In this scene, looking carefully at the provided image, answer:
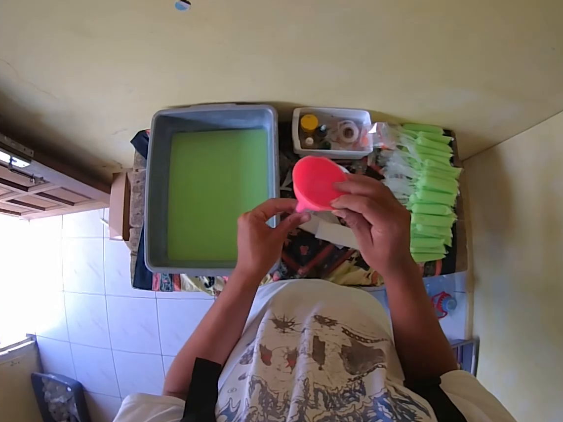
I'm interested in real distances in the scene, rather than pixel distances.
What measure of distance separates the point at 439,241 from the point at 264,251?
1.835ft

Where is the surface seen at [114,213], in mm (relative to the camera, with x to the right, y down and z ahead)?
(-702, 8, 1141)

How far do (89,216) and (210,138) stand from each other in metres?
1.087

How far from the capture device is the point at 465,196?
1265 mm

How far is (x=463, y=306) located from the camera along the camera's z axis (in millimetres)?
1132

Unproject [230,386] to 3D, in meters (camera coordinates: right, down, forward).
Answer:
(-0.060, 0.203, 0.307)

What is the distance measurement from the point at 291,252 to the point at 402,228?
0.448m

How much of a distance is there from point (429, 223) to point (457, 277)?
27.64 inches

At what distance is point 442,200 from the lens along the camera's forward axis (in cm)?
72.5

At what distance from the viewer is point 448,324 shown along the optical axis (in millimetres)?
1212

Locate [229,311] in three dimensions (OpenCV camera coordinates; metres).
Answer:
(-0.075, 0.145, 0.416)

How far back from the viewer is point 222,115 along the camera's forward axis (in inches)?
28.25

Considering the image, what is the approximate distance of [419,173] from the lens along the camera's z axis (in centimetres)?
73.8

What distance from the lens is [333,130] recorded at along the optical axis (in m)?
0.806

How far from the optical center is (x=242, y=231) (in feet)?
1.447

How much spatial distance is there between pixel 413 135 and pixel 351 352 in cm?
66.4

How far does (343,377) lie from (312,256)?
47.5 cm

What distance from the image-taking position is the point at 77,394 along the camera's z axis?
1.200m
